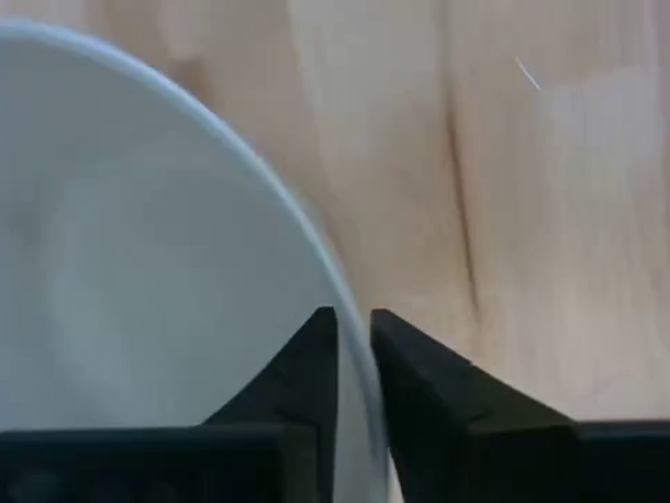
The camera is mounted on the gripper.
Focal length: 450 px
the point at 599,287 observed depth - 13.4 centimetres
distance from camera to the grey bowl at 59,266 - 15.0 centimetres
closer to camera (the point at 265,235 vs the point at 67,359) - the point at 265,235
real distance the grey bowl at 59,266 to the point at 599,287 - 17.0 centimetres
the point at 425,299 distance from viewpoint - 15.1 centimetres
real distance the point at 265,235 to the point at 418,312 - 6.0 centimetres
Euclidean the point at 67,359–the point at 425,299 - 12.4 centimetres
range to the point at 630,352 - 13.6 centimetres
